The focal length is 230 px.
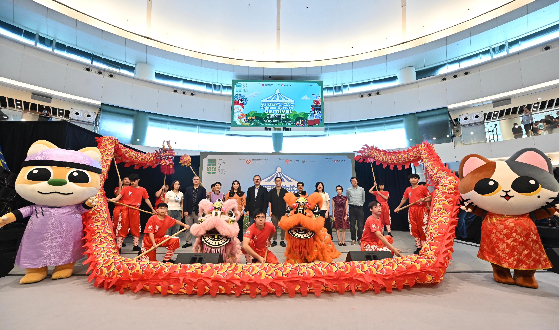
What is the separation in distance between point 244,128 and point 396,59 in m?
6.46

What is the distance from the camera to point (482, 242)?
8.80ft

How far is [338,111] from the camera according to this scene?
33.3ft

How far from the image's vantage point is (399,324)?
5.77 feet

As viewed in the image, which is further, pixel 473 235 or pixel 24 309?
pixel 473 235

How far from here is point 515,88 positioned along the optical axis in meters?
7.86

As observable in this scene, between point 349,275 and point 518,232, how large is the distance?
1.84 m

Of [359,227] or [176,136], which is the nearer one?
[359,227]

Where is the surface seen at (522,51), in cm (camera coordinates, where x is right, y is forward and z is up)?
(815, 782, 380)

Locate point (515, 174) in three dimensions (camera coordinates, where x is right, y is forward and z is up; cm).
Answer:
(248, 245, -10)

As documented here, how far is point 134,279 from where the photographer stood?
2250 mm

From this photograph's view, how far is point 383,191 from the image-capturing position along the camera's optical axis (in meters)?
5.14

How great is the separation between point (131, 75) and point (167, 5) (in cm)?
293

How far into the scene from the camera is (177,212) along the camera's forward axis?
4.80 metres

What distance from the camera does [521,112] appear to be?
7.73 m

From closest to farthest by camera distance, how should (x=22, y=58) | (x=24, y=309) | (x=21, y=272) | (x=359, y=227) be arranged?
(x=24, y=309), (x=21, y=272), (x=359, y=227), (x=22, y=58)

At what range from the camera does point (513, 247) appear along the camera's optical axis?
2.42 m

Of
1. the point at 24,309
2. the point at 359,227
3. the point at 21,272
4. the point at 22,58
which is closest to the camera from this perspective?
the point at 24,309

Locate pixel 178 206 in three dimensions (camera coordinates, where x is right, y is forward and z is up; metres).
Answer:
(-2.06, 4.77, -0.85)

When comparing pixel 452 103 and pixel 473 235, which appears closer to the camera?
pixel 473 235

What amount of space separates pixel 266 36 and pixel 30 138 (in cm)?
774

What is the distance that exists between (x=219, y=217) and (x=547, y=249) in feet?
11.2

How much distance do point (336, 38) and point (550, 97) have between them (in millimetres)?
7085
